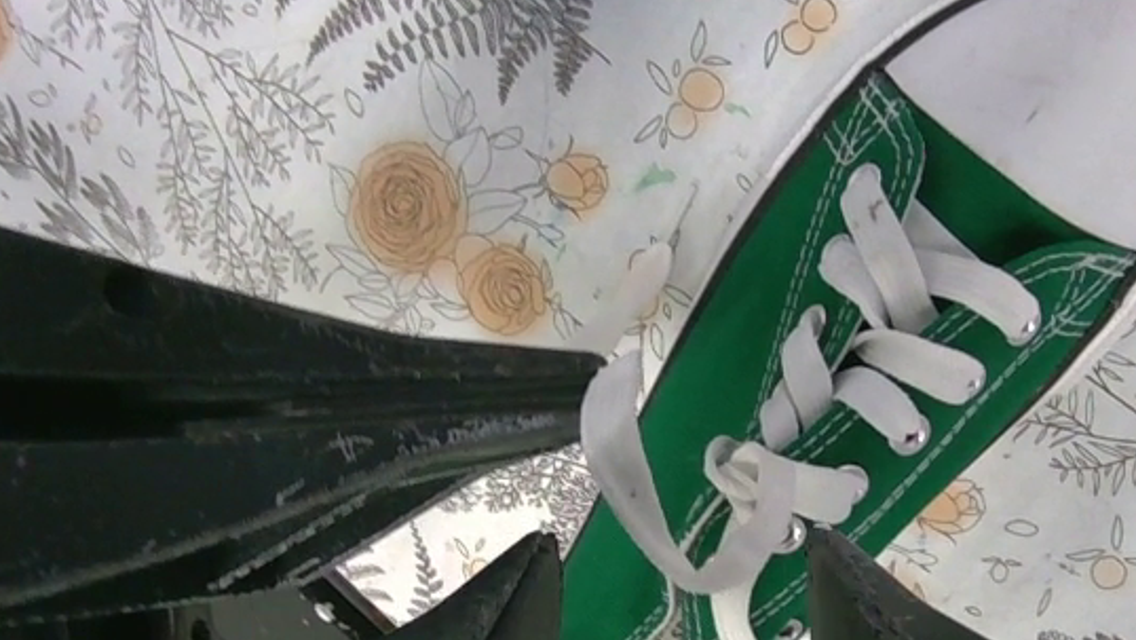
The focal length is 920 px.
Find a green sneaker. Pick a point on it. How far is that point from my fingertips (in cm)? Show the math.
Where the fingertips would meet: at (681, 547), depth ≈ 14.9 cm
Green sneaker: at (911, 298), depth ≈ 19.8 cm
Forward = object depth - fingertip depth = 19.8 - 14.9 = 4.9 cm
Right of the fingertips ≈ 4.9 cm
Down from the fingertips ≈ -4.8 cm
Total distance = √(forward² + right² + down²) = √(4.9² + 4.9² + (-4.8)²) = 8.4 cm
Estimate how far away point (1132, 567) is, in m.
0.247
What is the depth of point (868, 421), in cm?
19.6
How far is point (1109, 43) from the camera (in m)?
0.191
